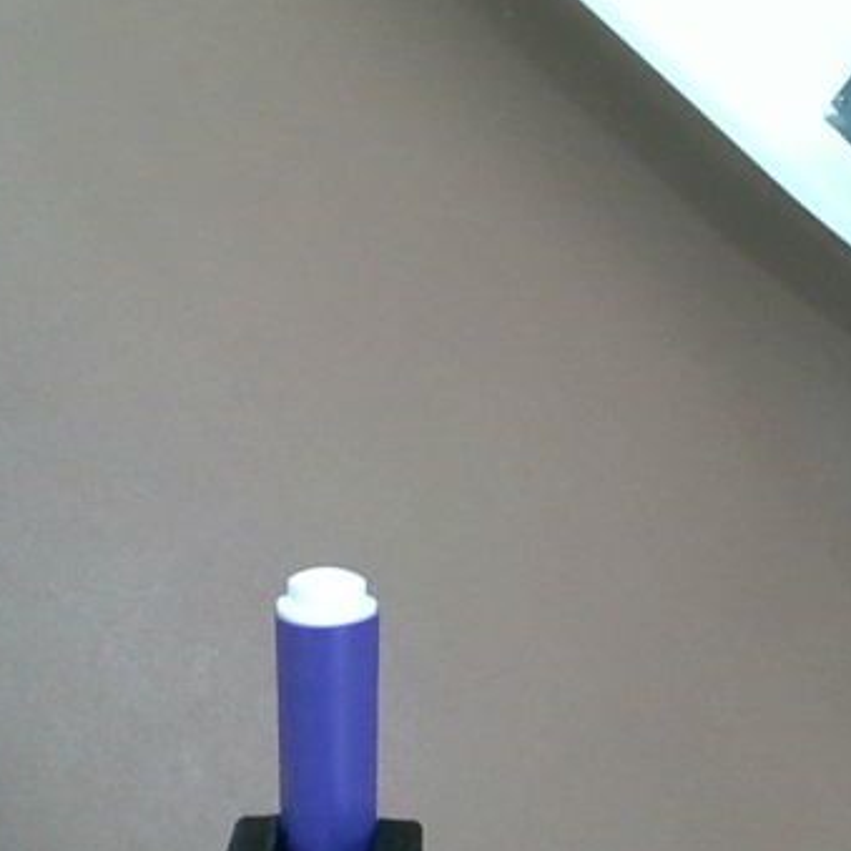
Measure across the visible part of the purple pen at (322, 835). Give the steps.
True span ≈ 1.3 cm
Opposite edges: (284, 835), (372, 835)
Apparent span = 372 − 284 = 88 px
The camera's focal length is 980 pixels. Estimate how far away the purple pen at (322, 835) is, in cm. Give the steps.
Distance from the camera = focal length × true span ÷ apparent span = 980 × 1.3 ÷ 88 = 14.5 cm
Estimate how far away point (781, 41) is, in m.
0.55
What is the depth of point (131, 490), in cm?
33.0
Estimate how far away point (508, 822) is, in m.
0.30
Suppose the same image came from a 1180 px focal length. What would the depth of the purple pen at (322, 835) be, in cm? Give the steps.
Distance from the camera = focal length × true span ÷ apparent span = 1180 × 1.3 ÷ 88 = 17.4 cm
